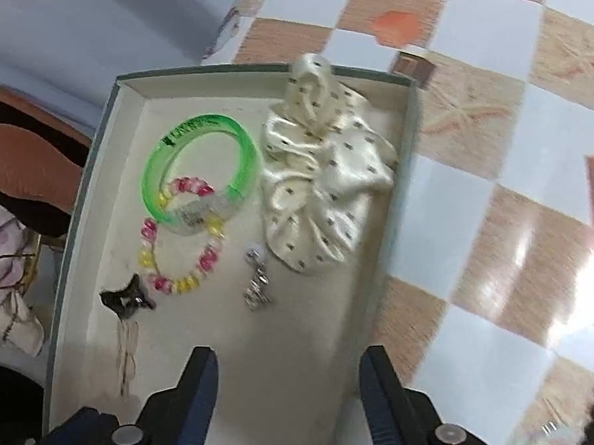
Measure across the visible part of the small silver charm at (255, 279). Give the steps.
True size ~ 3.6 cm
Endpoints: (252, 245), (259, 308)
Size in the image = sqrt((259 - 252)**2 + (308 - 245)**2) = 63 px
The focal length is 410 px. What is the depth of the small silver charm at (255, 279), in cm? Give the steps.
Depth = focal length * true size / size in the image = 410 * 3.6 / 63 = 23.4 cm
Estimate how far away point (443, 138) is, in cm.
20.2
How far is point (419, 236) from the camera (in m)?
0.20
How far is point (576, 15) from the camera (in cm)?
17.1
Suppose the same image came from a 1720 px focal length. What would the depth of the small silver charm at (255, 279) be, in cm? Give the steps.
Depth = focal length * true size / size in the image = 1720 * 3.6 / 63 = 98.3 cm
